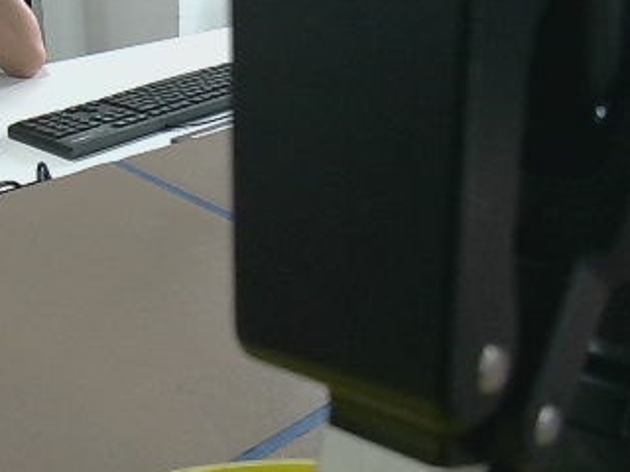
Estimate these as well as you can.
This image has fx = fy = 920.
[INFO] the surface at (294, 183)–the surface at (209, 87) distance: 126.7 cm
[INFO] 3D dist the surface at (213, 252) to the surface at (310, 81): 58.9 cm
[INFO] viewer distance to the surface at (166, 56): 157.4 cm
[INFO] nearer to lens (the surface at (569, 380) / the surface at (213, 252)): the surface at (569, 380)
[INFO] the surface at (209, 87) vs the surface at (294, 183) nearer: the surface at (294, 183)
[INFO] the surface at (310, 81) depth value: 9.8 cm
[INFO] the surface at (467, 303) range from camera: 9.7 cm
